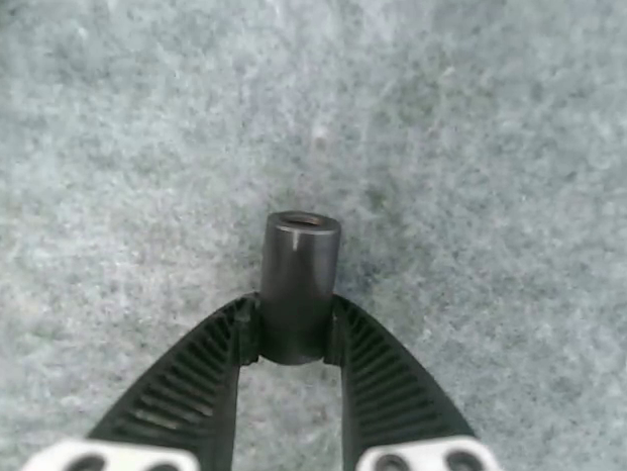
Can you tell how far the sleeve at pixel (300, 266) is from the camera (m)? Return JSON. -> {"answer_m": 0.107}
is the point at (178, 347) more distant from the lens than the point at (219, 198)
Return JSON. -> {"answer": false}
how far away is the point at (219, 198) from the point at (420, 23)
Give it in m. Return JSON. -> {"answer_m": 0.068}
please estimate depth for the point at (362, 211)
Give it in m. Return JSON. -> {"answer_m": 0.124}
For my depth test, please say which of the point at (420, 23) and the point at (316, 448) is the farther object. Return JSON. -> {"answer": "point at (316, 448)"}
